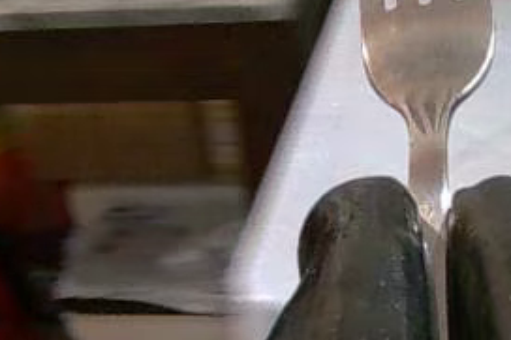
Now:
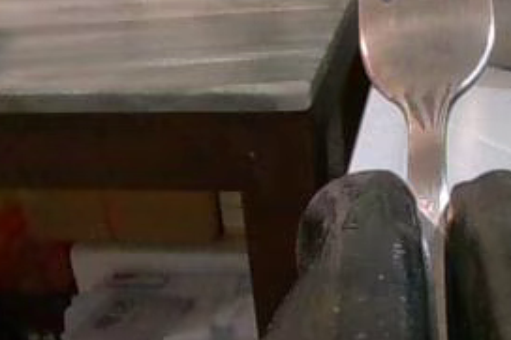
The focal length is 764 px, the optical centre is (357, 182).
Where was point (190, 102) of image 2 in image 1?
[186, 16]
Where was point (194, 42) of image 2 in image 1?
out of view
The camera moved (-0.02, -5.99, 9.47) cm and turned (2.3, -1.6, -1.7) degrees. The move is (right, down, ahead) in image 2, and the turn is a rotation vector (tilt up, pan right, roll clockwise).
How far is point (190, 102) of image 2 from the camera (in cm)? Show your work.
Match in image 1: (186, 16)
Lens distortion: small
Without the rotation = (186, 16) rotated by (-2.3, 1.6, 1.7) degrees = (214, 44)
Disparity in y = 44 − 102 = -58 px
Pixels from centre = 44 − 182 = -138 px
Depth = (focal length × move down − pixels from centre × move ahead) ÷ disparity = (764 × (-5.99) − (-138) × 9.47) ÷ (-58) = (-4576.36 − (-1306.86)) ÷ (-58) = -3269.5 ÷ (-58) = 56.4 cm
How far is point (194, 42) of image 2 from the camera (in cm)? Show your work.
Match in image 1: out of view, so can't triangulate
Depth by eye ≈ 66.8 cm
